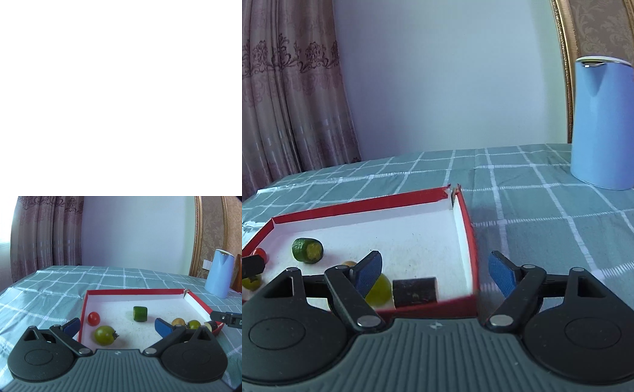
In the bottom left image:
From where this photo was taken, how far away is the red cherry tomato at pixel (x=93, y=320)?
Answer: 21.1 cm
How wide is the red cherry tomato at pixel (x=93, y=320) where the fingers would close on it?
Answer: 2.6 cm
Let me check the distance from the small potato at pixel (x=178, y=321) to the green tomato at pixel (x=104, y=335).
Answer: 15.3 cm
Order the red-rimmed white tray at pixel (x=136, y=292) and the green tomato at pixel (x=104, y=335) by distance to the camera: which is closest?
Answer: the green tomato
